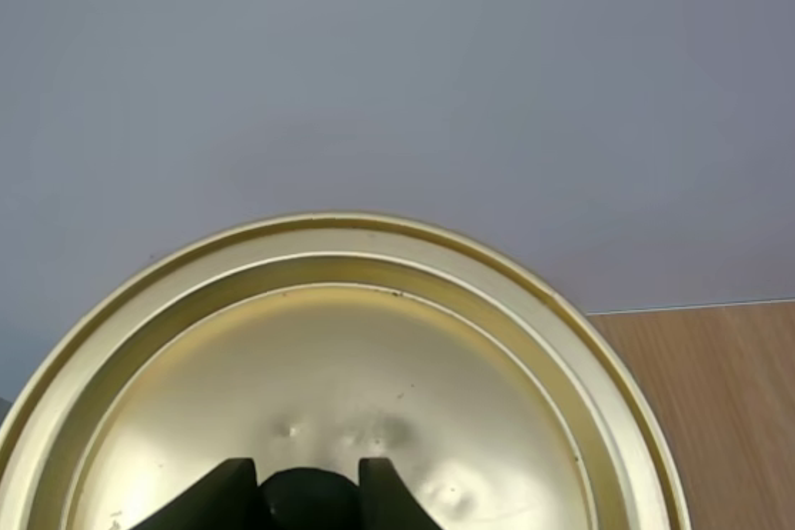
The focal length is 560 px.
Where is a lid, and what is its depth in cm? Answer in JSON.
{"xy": [324, 342], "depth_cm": 15.3}
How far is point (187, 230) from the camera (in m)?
0.27
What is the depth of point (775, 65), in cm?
18.3
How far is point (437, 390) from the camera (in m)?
0.15
